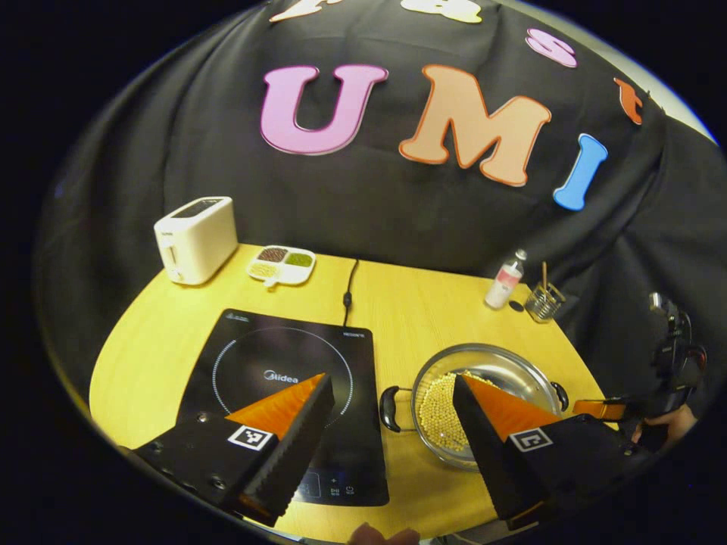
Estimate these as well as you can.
**Question:** please estimate depth for the surface at (505, 362)
(Unit: centimetres) Return JSON.
**Answer:** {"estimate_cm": 32.5}

**Question:** Q: distance between the white toaster located at (195, 238) and the small bottle located at (506, 281) (centimetres)? Return JSON.
**Answer:** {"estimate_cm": 69.2}

**Question:** From where this photo was taken, how far away is the black induction cooktop located at (265, 363) (centimetres)? Return JSON.
**Answer:** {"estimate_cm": 27.7}

**Question:** How distant is the divided snack dish located at (280, 266) from the black induction cooktop located at (265, 363) (centimetres)? Return JSON.
**Answer:** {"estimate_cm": 32.6}

**Question:** distance from camera to the divided snack dish located at (280, 266) (centimetres)? Return JSON.
**Answer:** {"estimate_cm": 55.8}

**Question:** Please tell me whether the yellow table located at (432, 302) or the surface at (371, 459) is farther from the camera. Return JSON.
**Answer:** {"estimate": "yellow table located at (432, 302)"}

